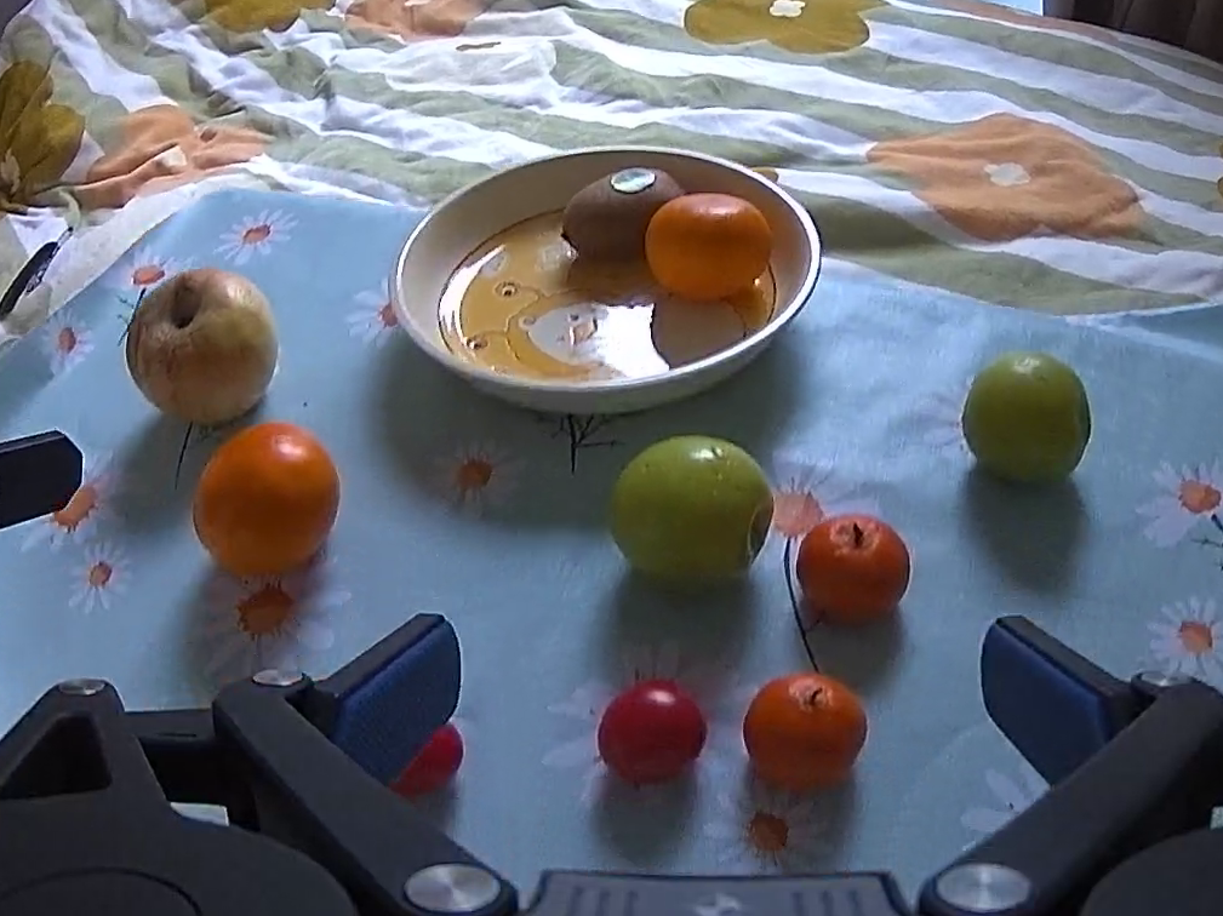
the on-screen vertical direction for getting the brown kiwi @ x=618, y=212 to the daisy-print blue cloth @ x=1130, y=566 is down
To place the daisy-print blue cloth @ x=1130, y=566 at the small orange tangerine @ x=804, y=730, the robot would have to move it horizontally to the left in the image.
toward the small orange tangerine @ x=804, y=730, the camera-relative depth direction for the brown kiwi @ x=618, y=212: closer
